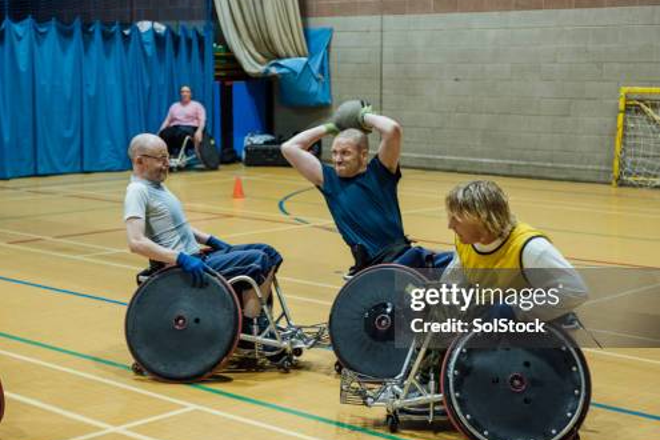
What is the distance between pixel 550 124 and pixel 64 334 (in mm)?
11072

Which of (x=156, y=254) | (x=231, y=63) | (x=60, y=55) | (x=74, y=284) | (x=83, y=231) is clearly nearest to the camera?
(x=156, y=254)

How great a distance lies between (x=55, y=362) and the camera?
242 inches

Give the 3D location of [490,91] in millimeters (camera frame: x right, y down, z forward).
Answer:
(2588, -2081, 17001)

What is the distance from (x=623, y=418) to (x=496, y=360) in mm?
1056

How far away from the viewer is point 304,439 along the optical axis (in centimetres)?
480

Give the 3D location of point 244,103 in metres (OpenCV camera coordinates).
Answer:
(-1.61, -2.20, 19.79)

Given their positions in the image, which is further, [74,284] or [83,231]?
[83,231]

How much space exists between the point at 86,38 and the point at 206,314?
12.6 m

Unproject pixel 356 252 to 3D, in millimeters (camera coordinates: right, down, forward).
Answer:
(147, 180, 5787)

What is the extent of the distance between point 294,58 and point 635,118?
6.48 meters

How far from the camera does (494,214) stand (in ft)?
14.7

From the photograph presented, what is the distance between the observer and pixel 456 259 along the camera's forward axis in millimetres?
4853

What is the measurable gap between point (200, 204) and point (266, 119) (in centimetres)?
701

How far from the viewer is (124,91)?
58.5ft

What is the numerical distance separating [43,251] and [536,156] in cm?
905

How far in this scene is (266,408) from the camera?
17.3 ft

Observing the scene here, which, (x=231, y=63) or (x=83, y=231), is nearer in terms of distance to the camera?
(x=83, y=231)

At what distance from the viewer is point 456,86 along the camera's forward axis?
1740 centimetres

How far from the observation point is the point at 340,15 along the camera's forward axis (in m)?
18.8

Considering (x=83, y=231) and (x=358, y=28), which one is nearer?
(x=83, y=231)

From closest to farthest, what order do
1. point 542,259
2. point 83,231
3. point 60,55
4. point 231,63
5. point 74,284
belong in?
point 542,259
point 74,284
point 83,231
point 60,55
point 231,63

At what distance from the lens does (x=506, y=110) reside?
16816 millimetres
